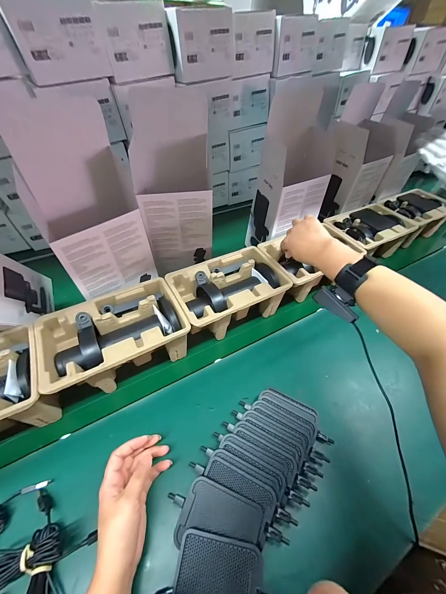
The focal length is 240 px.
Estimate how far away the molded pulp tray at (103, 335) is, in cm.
43.6
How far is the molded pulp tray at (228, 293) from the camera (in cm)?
51.7
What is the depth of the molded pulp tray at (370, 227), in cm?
68.7
